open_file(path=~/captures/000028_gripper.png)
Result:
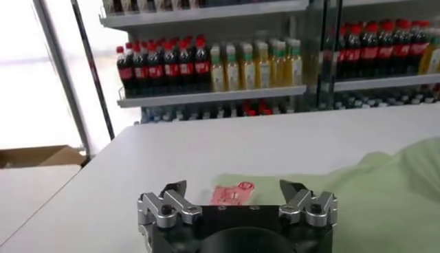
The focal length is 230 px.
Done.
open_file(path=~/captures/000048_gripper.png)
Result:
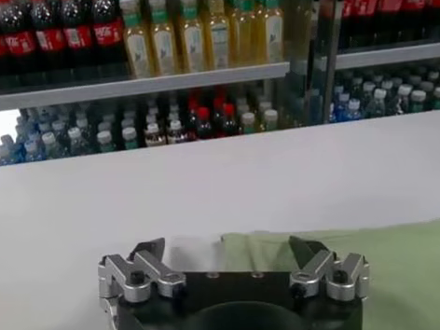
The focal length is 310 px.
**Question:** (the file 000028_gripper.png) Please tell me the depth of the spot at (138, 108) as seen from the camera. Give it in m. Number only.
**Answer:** 1.701

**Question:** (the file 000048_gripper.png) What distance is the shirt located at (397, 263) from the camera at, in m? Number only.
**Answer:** 0.207

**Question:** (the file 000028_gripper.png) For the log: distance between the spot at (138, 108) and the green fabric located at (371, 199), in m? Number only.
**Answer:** 1.651

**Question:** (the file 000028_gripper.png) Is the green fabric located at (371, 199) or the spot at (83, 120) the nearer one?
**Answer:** green fabric located at (371, 199)

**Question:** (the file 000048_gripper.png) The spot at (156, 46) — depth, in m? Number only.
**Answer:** 0.792

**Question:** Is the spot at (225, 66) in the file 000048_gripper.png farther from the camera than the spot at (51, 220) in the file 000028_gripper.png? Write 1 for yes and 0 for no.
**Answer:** 1

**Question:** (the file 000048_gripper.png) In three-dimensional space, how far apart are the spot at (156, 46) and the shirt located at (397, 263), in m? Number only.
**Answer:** 0.747

